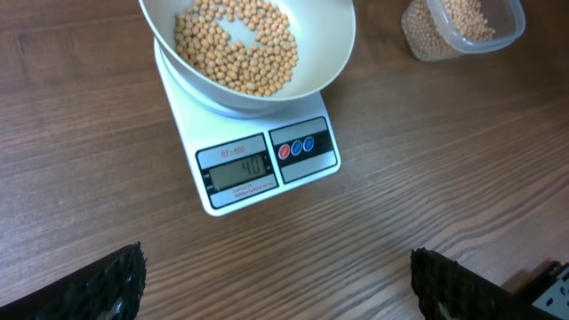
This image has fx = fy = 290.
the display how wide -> ~2.0 centimeters
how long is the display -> ~5.1 centimeters
